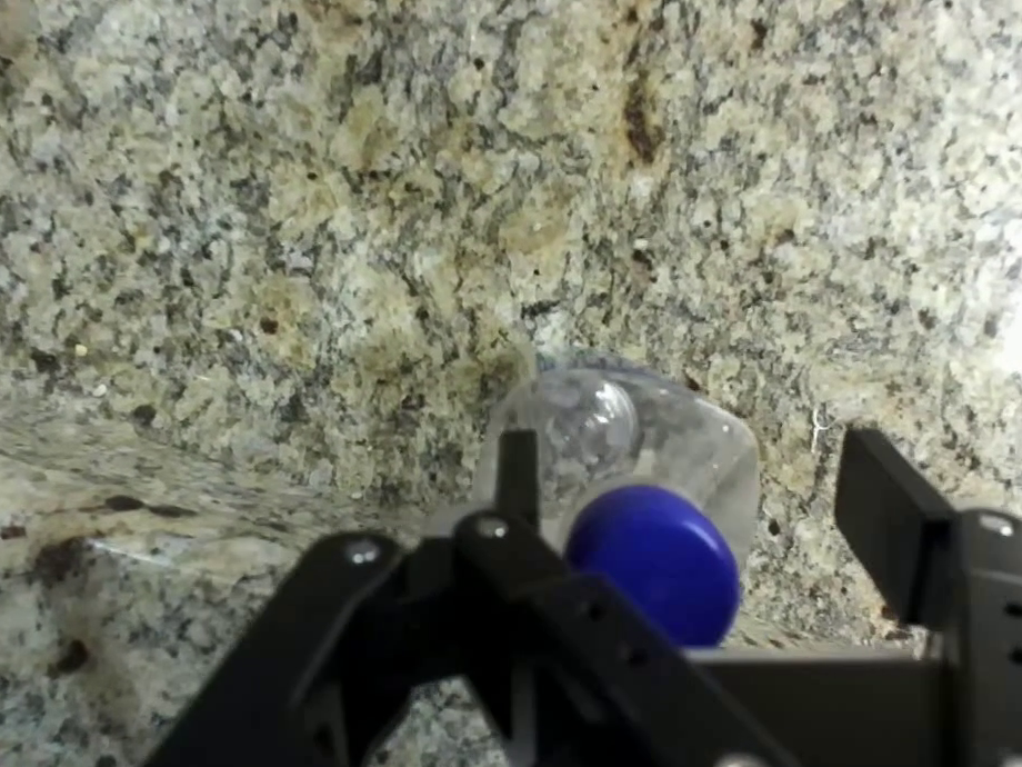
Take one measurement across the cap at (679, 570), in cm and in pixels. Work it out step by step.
Physical size ≈ 3.1 cm
Edges: (590, 503), (736, 613)
Size in the image = √((736 − 590)² + (613 − 503)²) = 183 px
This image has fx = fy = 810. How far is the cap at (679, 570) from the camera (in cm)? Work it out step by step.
Depth = focal length × physical size ÷ size in the image = 810 × 3.1 ÷ 183 = 13.7 cm
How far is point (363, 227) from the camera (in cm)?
30.2
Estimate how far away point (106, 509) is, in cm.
20.3
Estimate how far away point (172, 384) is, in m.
0.305
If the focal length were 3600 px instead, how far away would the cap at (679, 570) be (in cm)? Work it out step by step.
Depth = focal length × physical size ÷ size in the image = 3600 × 3.1 ÷ 183 = 61.0 cm
